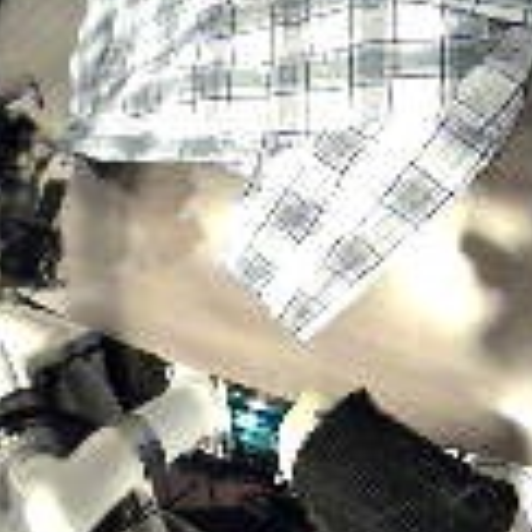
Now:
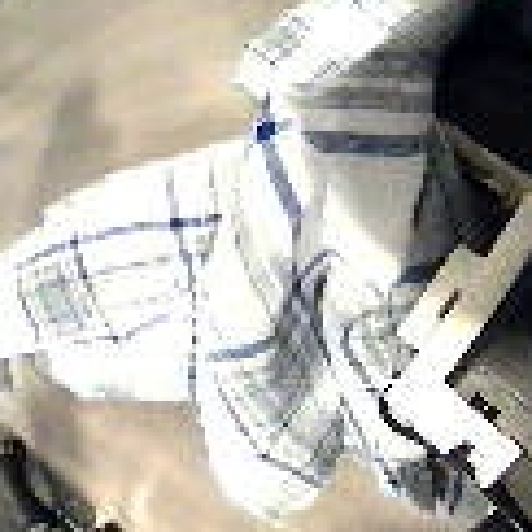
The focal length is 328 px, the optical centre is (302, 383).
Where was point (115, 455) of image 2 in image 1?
[154, 258]
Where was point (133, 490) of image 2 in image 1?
[170, 292]
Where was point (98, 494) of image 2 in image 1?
[133, 323]
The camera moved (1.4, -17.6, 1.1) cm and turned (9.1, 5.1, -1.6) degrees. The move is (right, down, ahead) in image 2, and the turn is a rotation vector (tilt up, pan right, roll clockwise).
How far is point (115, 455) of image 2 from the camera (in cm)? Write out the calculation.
Same point in image 1: (154, 258)
Lens distortion: too large to triangulate
Depth ≈ 33.8 cm
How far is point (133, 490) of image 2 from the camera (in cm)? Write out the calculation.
Same point in image 1: (170, 292)
Lens distortion: too large to triangulate
Depth ≈ 34.3 cm
